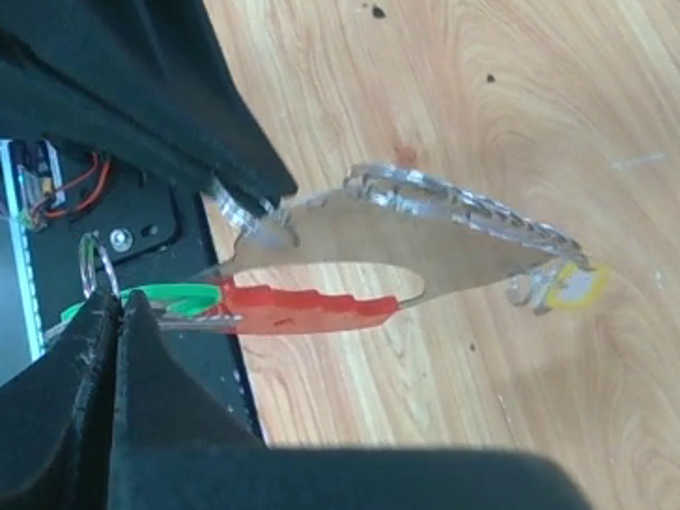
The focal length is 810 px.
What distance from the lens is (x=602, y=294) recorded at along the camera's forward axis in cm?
40.1

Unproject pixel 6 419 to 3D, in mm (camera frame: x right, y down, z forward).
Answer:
(-35, 17, 80)

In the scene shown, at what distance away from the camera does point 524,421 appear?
39.9 centimetres

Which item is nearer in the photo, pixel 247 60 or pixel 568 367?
pixel 568 367

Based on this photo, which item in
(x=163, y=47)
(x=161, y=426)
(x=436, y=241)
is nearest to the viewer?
(x=161, y=426)

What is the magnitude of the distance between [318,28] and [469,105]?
3.90 inches

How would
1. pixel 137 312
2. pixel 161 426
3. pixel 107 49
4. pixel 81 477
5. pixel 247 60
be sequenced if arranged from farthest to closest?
pixel 247 60 > pixel 107 49 > pixel 137 312 > pixel 161 426 > pixel 81 477

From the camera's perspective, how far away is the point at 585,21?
427 mm

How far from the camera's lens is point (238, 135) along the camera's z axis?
6.82 inches

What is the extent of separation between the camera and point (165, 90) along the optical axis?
157 mm

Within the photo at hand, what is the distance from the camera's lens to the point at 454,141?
1.421 ft

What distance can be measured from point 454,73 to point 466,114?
0.079 feet

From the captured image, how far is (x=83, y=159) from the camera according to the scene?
48.5 cm

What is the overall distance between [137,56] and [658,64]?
0.322 metres

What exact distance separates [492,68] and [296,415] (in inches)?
8.08

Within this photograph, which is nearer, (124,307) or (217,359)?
(124,307)

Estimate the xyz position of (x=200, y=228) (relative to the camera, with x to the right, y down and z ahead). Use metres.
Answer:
(-0.081, -0.015, 0.463)

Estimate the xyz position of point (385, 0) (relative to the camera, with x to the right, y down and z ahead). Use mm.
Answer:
(24, -142, 458)

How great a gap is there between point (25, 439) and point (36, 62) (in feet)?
0.319

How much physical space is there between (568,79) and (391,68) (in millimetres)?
88

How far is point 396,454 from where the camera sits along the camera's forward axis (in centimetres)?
3.5

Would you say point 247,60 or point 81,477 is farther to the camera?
point 247,60

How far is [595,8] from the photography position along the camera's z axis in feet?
1.400
